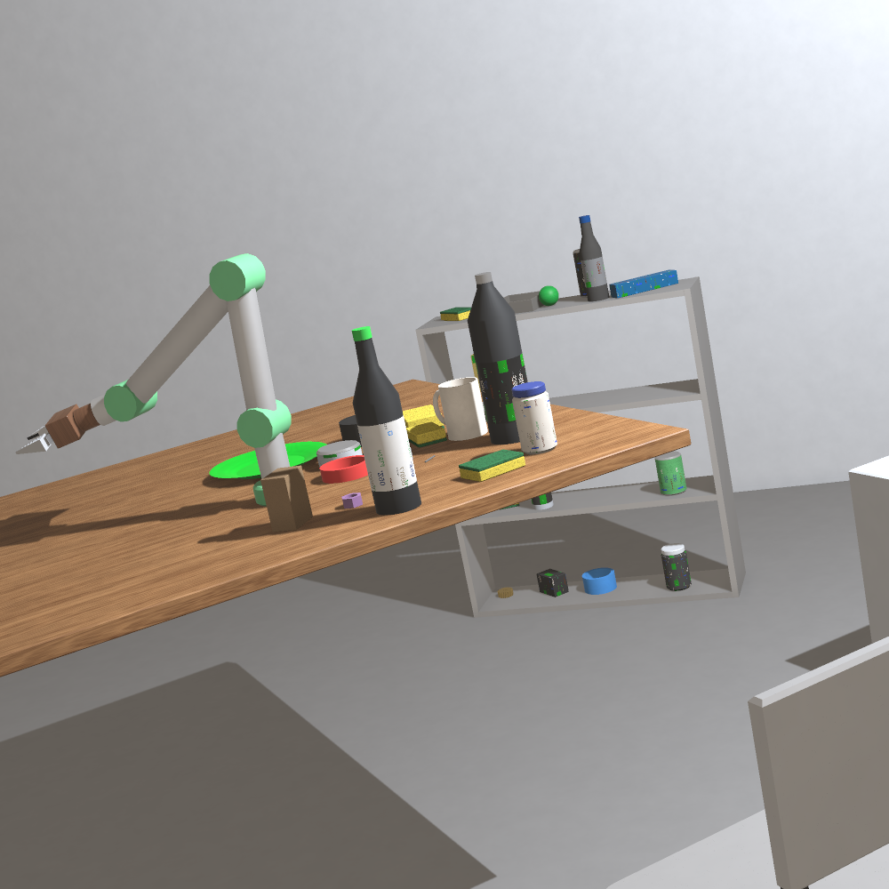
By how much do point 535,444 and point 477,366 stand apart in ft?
0.686

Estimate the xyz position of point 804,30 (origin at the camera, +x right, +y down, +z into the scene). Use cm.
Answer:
(112.8, -129.8, 445.3)

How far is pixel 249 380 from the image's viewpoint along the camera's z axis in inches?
97.05

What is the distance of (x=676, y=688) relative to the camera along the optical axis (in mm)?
3465

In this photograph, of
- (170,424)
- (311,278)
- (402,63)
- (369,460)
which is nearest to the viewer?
(369,460)

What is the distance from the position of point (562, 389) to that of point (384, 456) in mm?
2798

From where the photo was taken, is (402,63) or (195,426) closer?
(402,63)

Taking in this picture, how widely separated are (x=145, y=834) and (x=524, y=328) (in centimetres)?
236.8

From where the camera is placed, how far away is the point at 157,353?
256.2 cm

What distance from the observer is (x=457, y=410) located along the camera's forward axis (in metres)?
2.693

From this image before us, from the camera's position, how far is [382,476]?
2.275 meters

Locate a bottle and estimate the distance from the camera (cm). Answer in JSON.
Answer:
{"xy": [496, 357], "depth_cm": 256.4}

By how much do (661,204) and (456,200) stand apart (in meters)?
0.714

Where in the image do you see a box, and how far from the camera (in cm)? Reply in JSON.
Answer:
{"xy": [286, 499], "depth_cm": 230.2}

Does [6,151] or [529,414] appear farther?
[6,151]

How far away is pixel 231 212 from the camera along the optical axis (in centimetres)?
519.2

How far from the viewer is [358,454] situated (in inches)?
106.05

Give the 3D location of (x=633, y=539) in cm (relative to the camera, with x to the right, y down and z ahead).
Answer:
(61.9, 31.0, 464.7)

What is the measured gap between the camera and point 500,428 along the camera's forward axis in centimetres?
259.8
